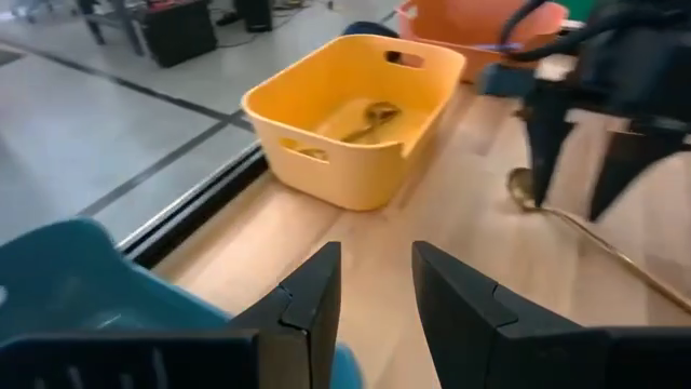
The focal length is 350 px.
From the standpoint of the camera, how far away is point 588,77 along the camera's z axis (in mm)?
232

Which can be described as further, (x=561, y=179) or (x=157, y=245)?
(x=561, y=179)

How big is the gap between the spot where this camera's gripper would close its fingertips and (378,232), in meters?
0.179

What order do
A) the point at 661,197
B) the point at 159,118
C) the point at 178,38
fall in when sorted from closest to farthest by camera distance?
the point at 661,197 < the point at 159,118 < the point at 178,38

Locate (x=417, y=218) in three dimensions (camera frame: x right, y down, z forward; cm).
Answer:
(5.9, 1.8, 29.8)

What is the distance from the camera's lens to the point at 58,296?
201mm

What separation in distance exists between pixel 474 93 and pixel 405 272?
308 mm

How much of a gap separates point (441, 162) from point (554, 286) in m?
0.156

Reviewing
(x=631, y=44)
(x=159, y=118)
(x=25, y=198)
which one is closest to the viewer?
(x=631, y=44)

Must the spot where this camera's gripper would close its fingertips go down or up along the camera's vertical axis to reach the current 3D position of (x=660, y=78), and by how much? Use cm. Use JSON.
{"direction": "up", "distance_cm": 8.7}

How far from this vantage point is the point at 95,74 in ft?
8.685

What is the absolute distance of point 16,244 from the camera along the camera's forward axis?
182 mm

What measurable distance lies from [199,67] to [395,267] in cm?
292.7

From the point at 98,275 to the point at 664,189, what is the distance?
45.8cm

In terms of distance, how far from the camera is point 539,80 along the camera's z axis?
0.234 meters

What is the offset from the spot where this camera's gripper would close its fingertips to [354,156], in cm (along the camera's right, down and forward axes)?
(-0.5, -4.9, 14.4)

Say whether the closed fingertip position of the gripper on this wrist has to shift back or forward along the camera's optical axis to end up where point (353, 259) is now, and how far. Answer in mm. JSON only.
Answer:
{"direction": "forward", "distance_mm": 158}

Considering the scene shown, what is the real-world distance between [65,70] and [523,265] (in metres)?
3.532

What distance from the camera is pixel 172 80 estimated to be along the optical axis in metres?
2.552

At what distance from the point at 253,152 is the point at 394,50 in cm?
19.9

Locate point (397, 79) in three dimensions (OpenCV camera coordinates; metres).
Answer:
(0.058, -0.138, 0.408)

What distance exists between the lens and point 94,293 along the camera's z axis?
21.3 centimetres

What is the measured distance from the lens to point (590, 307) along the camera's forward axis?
9.25 inches

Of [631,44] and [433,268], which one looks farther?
[631,44]

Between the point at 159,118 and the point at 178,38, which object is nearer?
the point at 159,118

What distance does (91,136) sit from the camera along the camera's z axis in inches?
79.01

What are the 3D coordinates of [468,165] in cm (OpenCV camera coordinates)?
(12.0, -3.2, 35.0)
